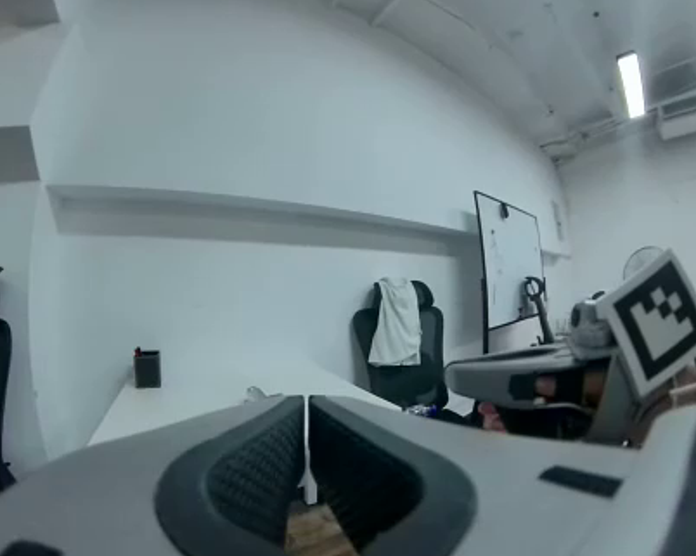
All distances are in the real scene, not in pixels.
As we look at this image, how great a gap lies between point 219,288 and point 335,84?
1.27m

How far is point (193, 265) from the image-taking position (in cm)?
96.7

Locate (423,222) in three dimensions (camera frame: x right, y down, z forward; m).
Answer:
(0.454, -0.326, 1.543)

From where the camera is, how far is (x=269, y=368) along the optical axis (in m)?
1.13

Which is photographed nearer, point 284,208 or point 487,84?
point 284,208

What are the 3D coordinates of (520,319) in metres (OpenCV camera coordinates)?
(1.380, 0.338, 1.961)

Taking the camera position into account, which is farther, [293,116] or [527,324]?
[527,324]

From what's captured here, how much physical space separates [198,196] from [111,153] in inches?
15.05

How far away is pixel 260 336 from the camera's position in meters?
1.11

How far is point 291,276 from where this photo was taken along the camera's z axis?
1222 mm

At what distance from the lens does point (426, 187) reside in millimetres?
1592

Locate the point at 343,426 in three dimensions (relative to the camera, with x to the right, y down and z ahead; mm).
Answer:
(0, 51, 84)

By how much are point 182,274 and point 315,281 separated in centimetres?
62.9

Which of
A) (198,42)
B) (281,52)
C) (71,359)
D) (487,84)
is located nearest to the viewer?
(71,359)

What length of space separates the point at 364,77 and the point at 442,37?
125.8 cm

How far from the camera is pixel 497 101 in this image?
105.92 inches

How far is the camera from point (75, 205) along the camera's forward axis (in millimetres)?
683

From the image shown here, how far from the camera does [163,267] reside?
0.90m

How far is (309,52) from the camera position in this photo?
3.870 feet

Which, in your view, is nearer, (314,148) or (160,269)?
(160,269)

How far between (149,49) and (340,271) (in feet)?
4.75

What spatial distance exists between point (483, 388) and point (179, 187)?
1.04 metres

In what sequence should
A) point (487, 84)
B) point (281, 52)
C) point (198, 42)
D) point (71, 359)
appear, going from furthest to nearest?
point (487, 84) → point (281, 52) → point (198, 42) → point (71, 359)
